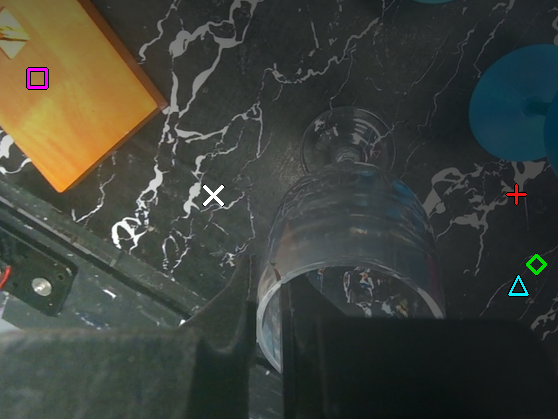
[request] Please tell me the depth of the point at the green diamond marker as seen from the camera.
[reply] 11.3 inches
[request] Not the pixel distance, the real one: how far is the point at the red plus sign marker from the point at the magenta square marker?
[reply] 14.2 inches
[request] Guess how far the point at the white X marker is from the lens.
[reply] 12.2 inches
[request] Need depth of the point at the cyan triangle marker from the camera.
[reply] 11.6 inches
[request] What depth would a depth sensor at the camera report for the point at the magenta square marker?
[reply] 10.9 inches
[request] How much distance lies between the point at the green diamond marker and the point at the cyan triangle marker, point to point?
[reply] 0.8 inches
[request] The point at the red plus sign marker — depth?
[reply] 10.7 inches
